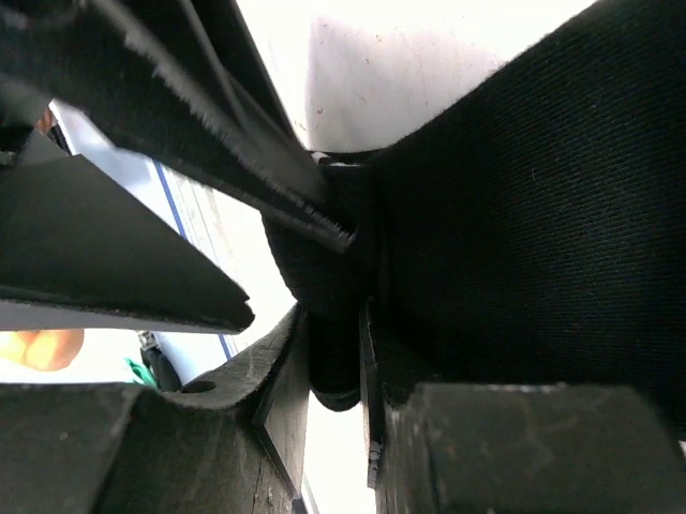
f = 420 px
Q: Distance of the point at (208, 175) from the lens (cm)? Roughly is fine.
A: Depth: 7 centimetres.
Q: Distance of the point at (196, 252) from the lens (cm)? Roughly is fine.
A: Depth: 13 centimetres.
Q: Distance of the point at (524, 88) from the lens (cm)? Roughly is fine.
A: Depth: 8 centimetres.
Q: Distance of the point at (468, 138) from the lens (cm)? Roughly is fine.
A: Depth: 9 centimetres.
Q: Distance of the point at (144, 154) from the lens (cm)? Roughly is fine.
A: Depth: 7 centimetres.
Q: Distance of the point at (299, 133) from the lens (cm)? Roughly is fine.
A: Depth: 15 centimetres.
